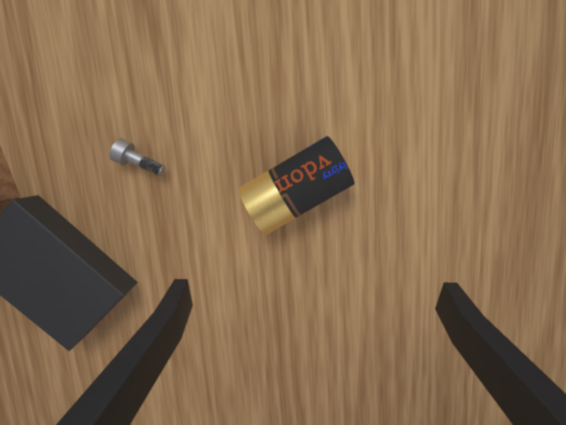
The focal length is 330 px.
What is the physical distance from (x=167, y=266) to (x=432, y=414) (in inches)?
8.77

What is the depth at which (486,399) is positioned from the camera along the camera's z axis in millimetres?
242

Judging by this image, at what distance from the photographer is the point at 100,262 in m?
0.212

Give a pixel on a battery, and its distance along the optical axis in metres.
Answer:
(296, 185), 0.181 metres

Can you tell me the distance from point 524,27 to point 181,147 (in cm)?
22.0

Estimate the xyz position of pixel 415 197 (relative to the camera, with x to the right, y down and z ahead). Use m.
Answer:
(0.086, -0.010, 0.215)

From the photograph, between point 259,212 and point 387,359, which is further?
point 387,359

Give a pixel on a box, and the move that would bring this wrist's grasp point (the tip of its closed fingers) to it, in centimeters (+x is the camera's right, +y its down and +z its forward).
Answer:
(56,272), offset (-15.2, 0.5, 7.6)

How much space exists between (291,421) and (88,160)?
23.4 centimetres

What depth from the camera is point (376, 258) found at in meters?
0.222

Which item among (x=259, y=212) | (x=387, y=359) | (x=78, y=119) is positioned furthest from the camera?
(x=387, y=359)

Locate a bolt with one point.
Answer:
(128, 153)

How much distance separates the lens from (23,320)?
232 millimetres

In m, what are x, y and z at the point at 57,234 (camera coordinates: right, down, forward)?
(-0.139, 0.013, 0.201)

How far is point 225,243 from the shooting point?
22.1 cm

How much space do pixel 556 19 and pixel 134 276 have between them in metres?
0.309

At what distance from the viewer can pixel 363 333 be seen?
0.233m

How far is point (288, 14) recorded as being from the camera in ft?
0.638

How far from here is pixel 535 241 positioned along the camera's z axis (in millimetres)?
219

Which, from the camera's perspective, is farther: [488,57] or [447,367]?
[447,367]
